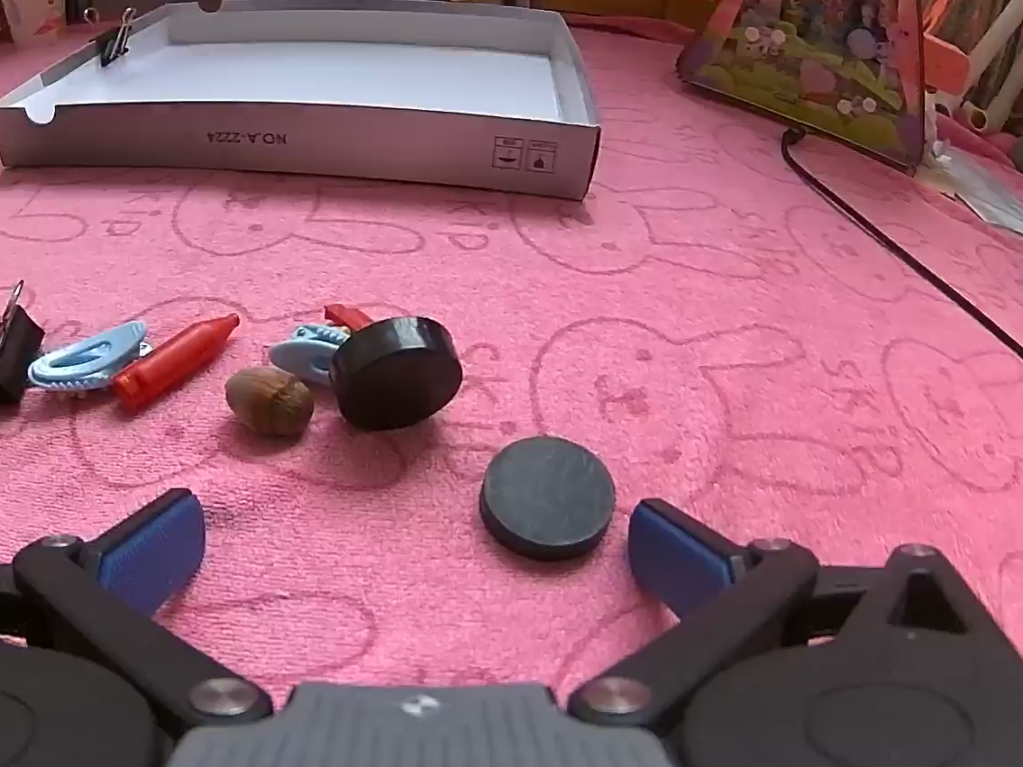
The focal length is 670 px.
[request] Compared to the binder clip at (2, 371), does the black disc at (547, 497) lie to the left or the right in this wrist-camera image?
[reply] right
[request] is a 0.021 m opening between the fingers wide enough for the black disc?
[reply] nope
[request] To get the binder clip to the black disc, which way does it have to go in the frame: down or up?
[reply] down
